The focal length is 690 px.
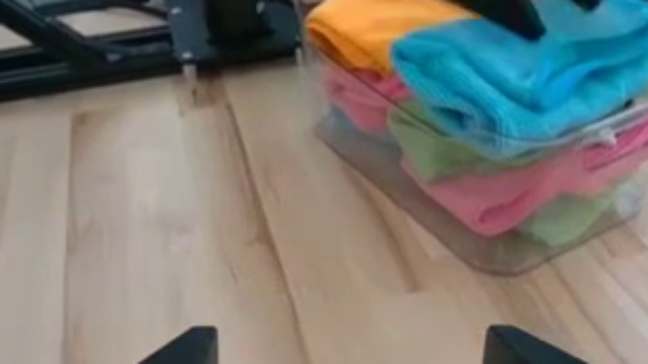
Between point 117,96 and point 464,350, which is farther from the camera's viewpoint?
point 117,96

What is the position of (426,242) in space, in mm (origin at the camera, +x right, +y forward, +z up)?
(68, 460, -41)

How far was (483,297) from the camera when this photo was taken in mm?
419

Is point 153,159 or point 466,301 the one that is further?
point 153,159

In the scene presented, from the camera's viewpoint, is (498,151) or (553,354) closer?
(553,354)

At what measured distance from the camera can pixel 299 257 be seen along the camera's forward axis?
451mm

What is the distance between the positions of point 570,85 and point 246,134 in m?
0.266

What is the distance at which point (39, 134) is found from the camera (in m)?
0.584

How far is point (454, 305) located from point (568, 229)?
0.308 ft

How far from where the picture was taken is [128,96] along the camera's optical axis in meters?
0.634

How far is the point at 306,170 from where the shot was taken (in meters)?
0.531

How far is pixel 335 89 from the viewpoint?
510mm

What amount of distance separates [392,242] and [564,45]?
0.162m

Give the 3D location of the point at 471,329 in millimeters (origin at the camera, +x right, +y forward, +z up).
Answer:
(86, 397, -86)

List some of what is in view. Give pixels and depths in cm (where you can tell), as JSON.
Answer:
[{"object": "clear plastic bin", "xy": [524, 240]}, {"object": "blue towel", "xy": [541, 45], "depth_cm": 42.3}]

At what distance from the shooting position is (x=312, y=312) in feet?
1.352

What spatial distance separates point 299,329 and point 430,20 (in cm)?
21.7

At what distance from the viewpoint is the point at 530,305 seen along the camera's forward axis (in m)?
0.412
